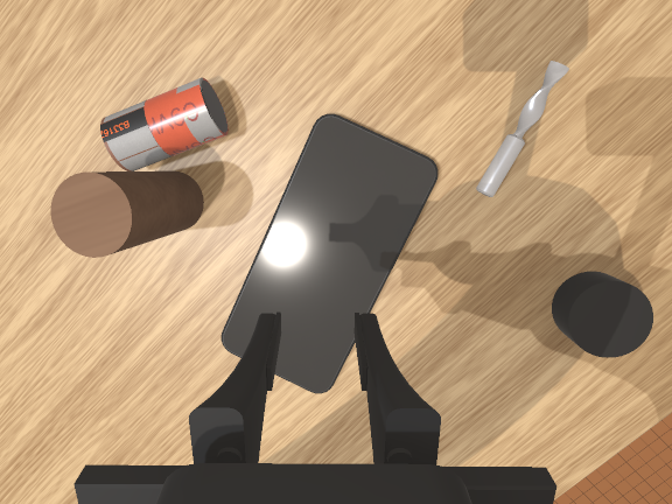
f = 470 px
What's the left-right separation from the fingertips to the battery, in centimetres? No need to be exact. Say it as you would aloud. eight centimetres left
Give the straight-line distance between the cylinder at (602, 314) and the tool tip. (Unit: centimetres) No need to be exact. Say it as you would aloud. seventeen centimetres
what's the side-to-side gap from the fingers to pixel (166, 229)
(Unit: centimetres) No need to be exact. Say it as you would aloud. eight centimetres left
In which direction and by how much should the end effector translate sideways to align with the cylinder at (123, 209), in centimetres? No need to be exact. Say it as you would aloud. eight centimetres left
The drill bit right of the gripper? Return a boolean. true
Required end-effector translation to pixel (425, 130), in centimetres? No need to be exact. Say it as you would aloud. six centimetres right, then six centimetres up, then twelve centimetres forward
